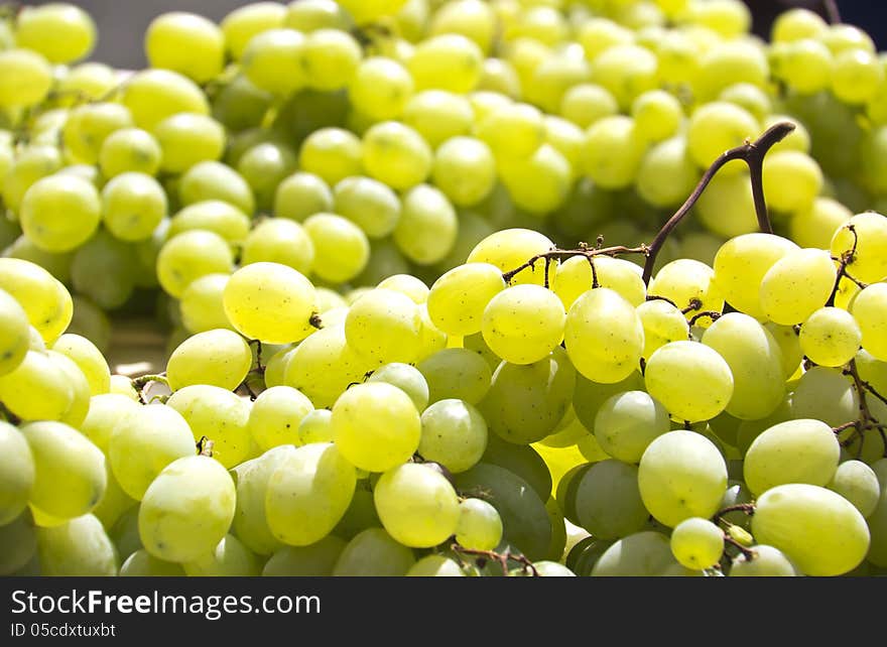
| the yellow-green grape at 811,528 breadth (inches) | 0.6 |
| the yellow-green grape at 811,528 estimated length (inches) | 0.9 |
